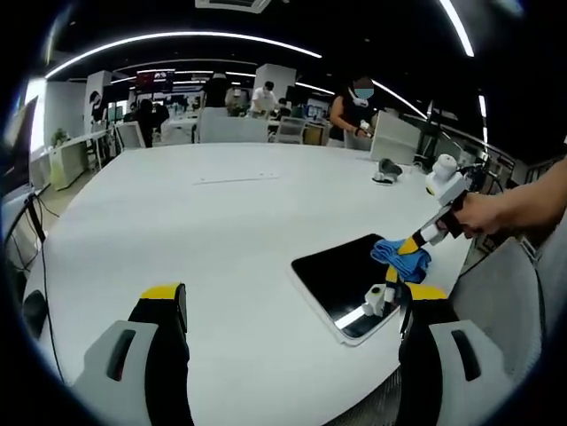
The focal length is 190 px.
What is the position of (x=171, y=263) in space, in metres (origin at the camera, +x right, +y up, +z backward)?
(-0.196, -0.085, -0.253)

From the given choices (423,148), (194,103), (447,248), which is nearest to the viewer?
(447,248)

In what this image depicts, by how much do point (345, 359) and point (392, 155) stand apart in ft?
4.774

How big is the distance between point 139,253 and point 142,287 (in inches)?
3.20

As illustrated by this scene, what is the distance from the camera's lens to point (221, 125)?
1.076 metres

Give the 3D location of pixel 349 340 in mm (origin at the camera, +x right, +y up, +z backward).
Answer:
(72, -160, -185)

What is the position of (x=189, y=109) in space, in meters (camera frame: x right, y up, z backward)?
(-2.631, 2.610, -3.802)

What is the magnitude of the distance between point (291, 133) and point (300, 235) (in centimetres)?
273.0

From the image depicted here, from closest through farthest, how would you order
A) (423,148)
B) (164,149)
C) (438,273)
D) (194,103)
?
(438,273) < (164,149) < (423,148) < (194,103)

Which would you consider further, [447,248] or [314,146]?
[314,146]

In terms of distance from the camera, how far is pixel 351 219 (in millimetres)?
457

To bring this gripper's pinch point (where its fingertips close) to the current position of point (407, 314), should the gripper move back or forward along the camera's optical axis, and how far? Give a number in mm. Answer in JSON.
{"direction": "back", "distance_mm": 52}

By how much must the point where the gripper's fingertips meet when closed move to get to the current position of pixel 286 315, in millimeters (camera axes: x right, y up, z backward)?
(-4, -84, -92)

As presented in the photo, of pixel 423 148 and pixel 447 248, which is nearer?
pixel 447 248

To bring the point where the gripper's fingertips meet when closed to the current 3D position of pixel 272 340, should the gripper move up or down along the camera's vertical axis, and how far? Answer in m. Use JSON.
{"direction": "down", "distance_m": 0.101}

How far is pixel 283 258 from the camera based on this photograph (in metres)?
0.310

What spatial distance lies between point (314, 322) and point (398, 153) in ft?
4.926

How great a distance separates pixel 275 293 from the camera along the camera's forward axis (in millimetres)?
246

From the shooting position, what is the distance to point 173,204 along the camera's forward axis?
40.6 centimetres

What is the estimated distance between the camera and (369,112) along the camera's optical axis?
1.435 metres

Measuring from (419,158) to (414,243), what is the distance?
6.140ft

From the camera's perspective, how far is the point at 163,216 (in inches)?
14.01

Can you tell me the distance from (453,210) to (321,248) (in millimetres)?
254

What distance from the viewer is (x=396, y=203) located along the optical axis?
23.76 inches

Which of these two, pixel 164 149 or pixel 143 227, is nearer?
pixel 143 227

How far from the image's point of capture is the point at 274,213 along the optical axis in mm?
436

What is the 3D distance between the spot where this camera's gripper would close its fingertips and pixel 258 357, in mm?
122
